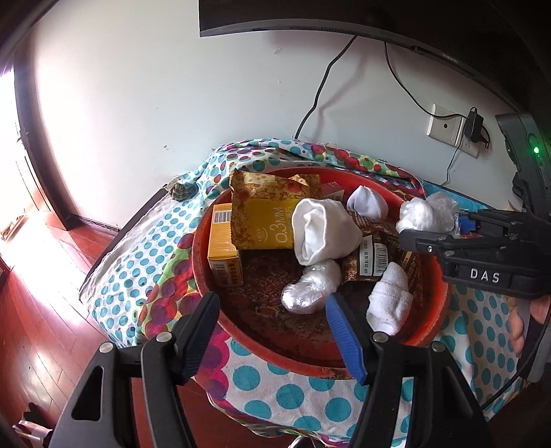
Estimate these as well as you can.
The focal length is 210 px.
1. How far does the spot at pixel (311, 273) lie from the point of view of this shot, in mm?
I'd say 204 mm.
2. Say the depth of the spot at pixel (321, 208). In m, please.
Around 0.19 m.
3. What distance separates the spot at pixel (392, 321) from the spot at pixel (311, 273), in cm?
9 cm or so.
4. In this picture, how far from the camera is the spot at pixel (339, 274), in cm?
It's roughly 21 cm from the lens.
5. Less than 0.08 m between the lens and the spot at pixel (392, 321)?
No.
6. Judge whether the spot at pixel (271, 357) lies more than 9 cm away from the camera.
Yes.
